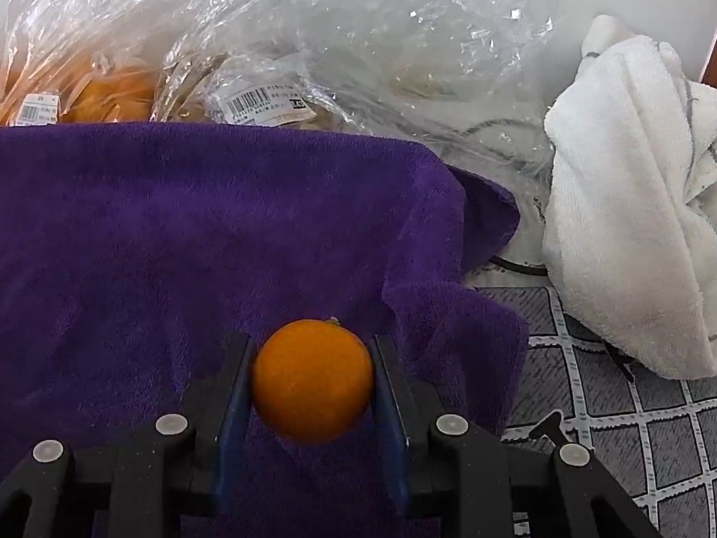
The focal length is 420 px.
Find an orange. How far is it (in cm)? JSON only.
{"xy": [312, 379], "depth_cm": 9.5}
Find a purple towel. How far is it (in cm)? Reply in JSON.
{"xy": [103, 255], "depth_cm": 19.3}
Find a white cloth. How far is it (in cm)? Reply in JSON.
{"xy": [640, 249], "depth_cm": 13.3}
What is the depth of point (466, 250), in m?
0.188
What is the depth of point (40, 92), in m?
0.258
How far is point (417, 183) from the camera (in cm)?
18.7
